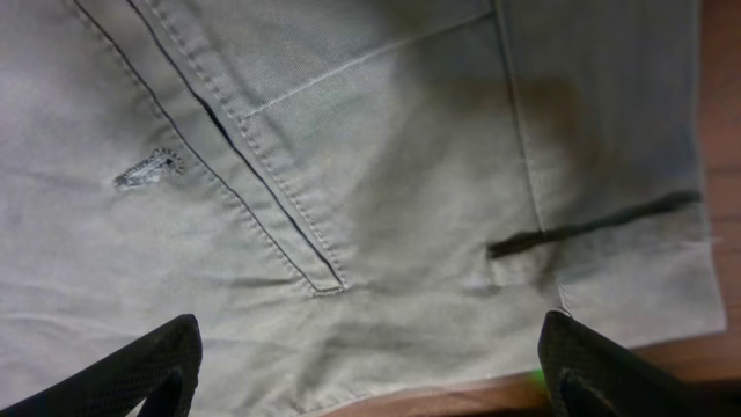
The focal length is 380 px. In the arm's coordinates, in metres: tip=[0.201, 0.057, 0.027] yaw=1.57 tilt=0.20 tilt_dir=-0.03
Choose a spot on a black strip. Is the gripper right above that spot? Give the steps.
Black strip: pixel (526, 239)
Going straight down, the gripper lands at: (368, 247)
Offset right in the image ≈ 0.048 m
Offset up in the image ≈ 0.010 m
Image right, in the arm's axes = (cos(yaw), sin(yaw)) = (cos(1.57), sin(1.57)) = (0.001, 1.000)
Image up, in the arm's axes = (-sin(yaw), cos(yaw)) = (-1.000, 0.001)
Move = offset right × image right + offset up × image up = 0.048 × (0.001, 1.000) + 0.010 × (-1.000, 0.001) = (-0.010, 0.048) m
Goal = tip + move = (0.201, 0.057) + (-0.010, 0.048) = (0.191, 0.105) m
Distance to move = √((-0.010)² + 0.048²) = 0.049 m
Lined up (within 0.02 m)? 0.049 ≥ 0.02, so no
